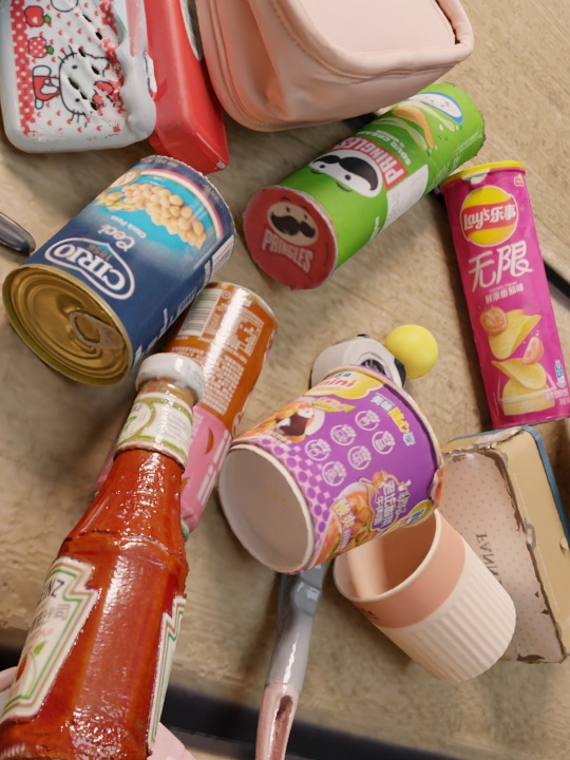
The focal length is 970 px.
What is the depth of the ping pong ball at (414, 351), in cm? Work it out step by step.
Opposite edges: (398, 326), (429, 372)
Real span parallel to the image plane ≈ 4.1 cm
Span in the image = sqrt((429 - 398)^2 + (372 - 326)^2) = 55 px
Depth = focal length * real span / span in the image = 970 * 4.1 / 55 = 72.3 cm
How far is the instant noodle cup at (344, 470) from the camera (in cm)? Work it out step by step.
Opposite edges: (227, 520), (427, 421)
Real span parallel to the image plane ≈ 13.3 cm
Span in the image = sqrt((427 - 227)^2 + (520 - 421)^2) = 223 px
Depth = focal length * real span / span in the image = 970 * 13.3 / 223 = 57.9 cm
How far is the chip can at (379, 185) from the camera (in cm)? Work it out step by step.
Opposite edges: (258, 265), (465, 93)
Real span parallel to the image plane ≈ 19.2 cm
Span in the image = sqrt((465 - 258)^2 + (265 - 93)^2) = 269 px
Depth = focal length * real span / span in the image = 970 * 19.2 / 269 = 69.2 cm
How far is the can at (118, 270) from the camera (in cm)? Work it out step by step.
Opposite edges: (34, 354), (218, 192)
Real span parallel to the image plane ≈ 13.1 cm
Span in the image = sqrt((218 - 34)^2 + (354 - 192)^2) = 245 px
Depth = focal length * real span / span in the image = 970 * 13.1 / 245 = 51.9 cm
